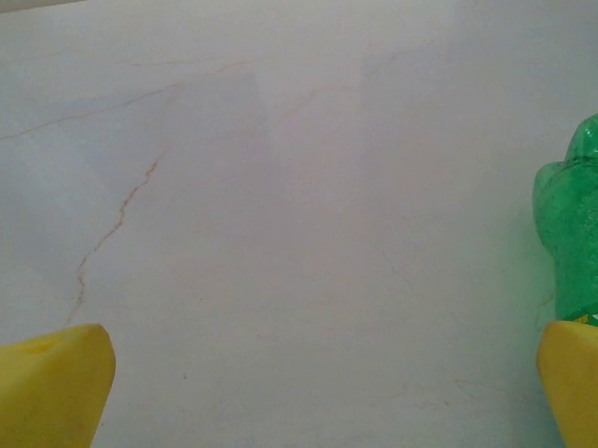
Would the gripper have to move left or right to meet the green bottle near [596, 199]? Looks like right.
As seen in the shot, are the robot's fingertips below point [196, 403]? No.
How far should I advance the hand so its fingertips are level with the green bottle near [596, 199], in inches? Estimated 1.7 in.
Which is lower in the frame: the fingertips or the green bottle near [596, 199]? The fingertips are lower in the frame.
